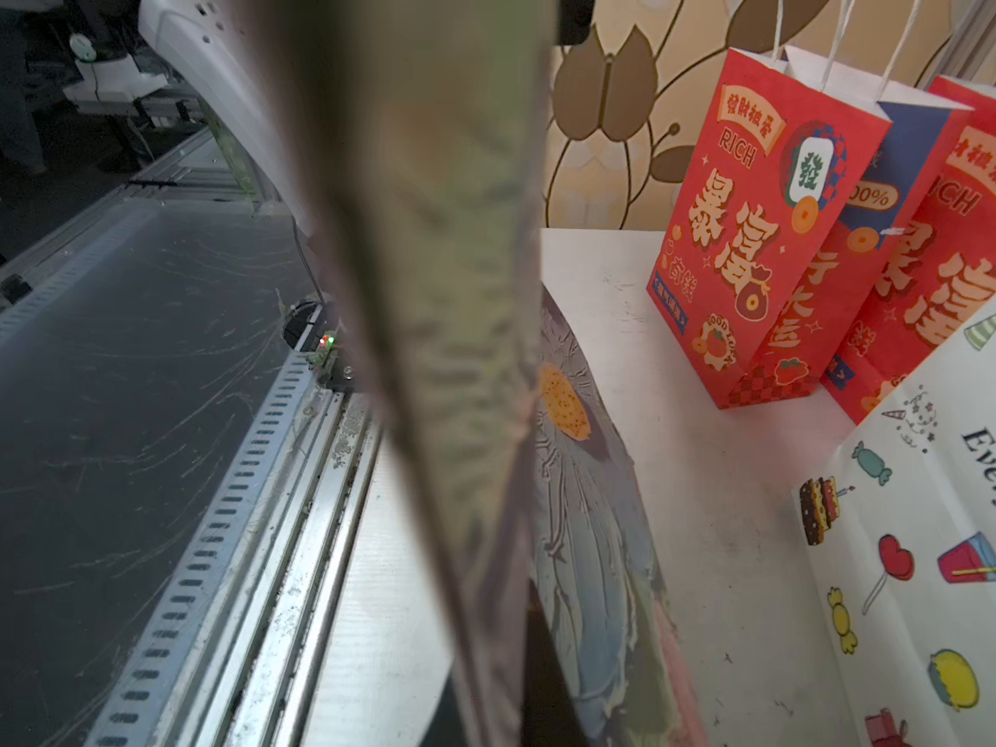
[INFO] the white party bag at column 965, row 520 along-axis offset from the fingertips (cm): 9.7
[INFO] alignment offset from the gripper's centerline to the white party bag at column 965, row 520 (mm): right: 231 and down: 72
